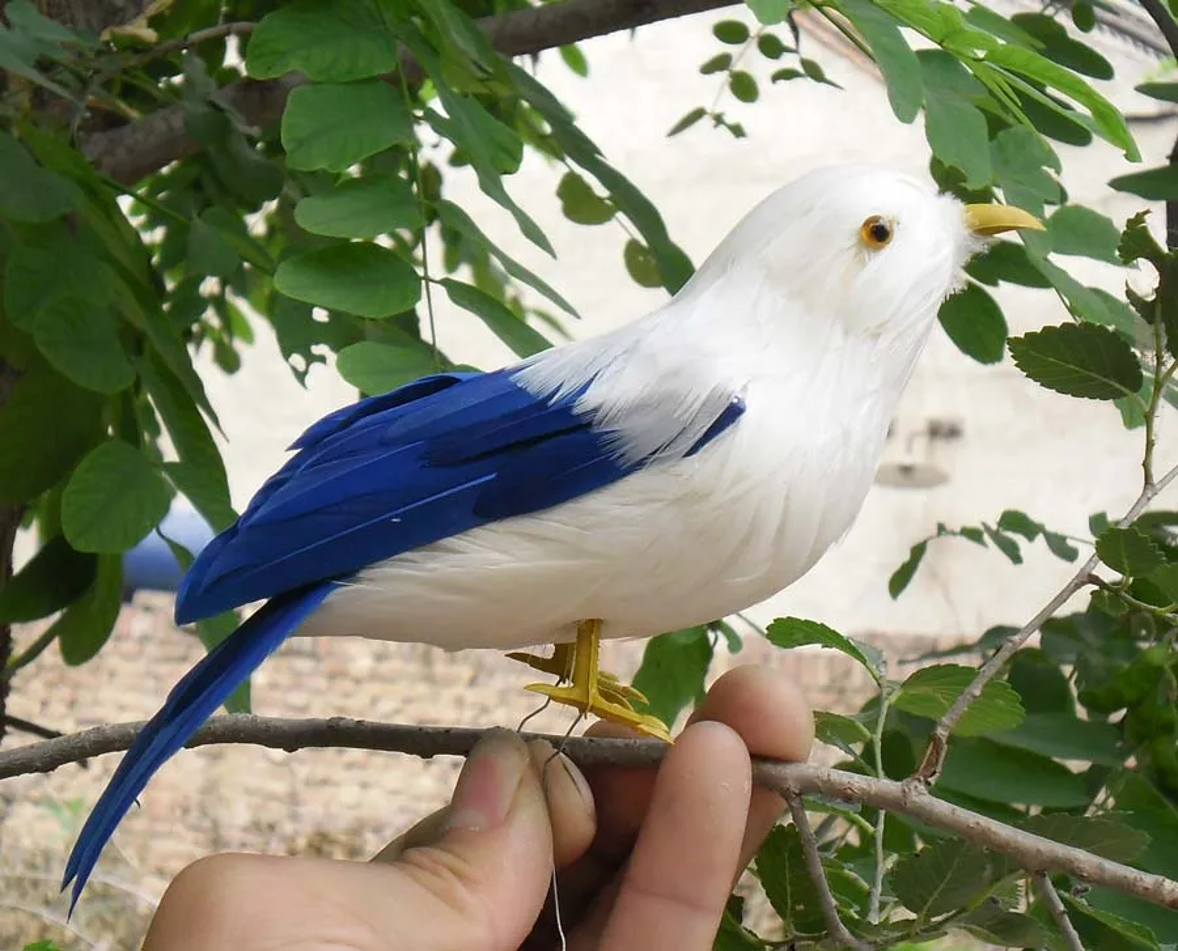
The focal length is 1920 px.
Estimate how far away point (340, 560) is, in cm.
40.2
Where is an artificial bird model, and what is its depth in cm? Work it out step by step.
Position in the image: (594, 467)
Opposite edges: (71, 860), (1039, 225)
Size in the image = √((1039 - 71)² + (860 - 225)²) = 1158 px
Real size ≈ 24.5 cm
Depth = focal length × real size / size in the image = 1920 × 24.5 / 1158 = 40.6 cm
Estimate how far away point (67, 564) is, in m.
0.560
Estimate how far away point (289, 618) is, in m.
0.401
